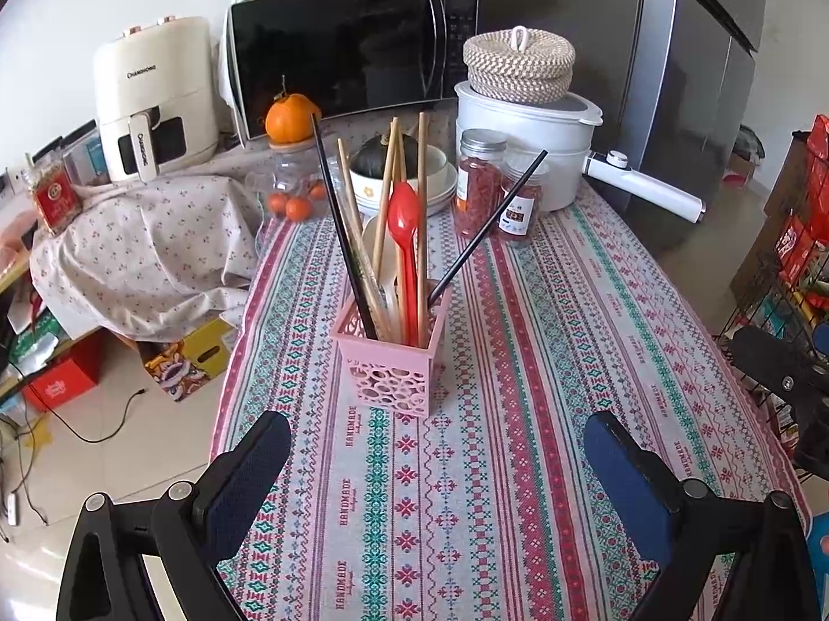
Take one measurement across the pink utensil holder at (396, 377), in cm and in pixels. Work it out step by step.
Actual size ≈ 7.6 cm
Edges: (331, 335), (438, 351)
Size in pixels = √((438 - 331)² + (351 - 335)²) = 108 px
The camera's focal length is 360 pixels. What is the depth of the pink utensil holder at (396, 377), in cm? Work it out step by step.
Depth = focal length × actual size / size in pixels = 360 × 7.6 / 108 = 25.3 cm
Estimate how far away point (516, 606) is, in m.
0.192
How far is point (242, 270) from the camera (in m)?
0.600
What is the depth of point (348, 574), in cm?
20.8
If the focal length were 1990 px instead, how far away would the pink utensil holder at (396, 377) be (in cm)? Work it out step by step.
Depth = focal length × actual size / size in pixels = 1990 × 7.6 / 108 = 140.0 cm
